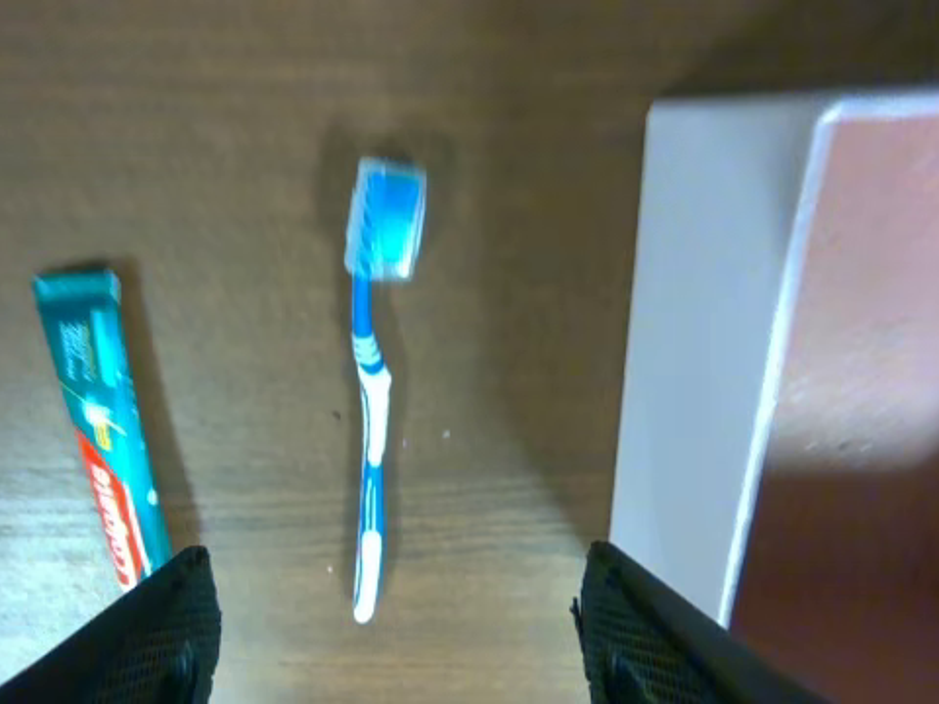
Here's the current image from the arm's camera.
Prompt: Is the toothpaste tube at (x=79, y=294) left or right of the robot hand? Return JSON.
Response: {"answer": "left"}

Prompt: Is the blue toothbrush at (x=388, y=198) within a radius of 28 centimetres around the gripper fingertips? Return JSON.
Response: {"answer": true}

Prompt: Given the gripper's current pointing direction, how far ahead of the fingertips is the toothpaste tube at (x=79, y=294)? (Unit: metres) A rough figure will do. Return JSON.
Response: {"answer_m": 0.14}

